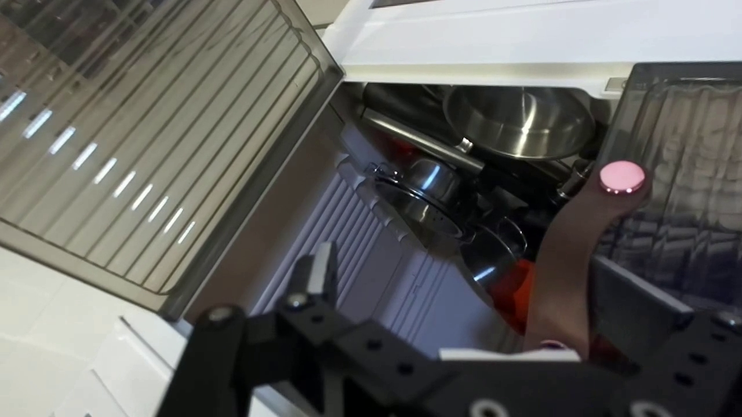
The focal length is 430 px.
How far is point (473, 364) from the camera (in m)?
0.094
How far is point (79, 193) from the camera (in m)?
0.213
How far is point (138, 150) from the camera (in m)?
0.231
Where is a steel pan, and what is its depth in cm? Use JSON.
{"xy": [515, 125], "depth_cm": 31.7}
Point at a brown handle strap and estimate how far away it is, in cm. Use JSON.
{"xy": [562, 267], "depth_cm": 15.3}
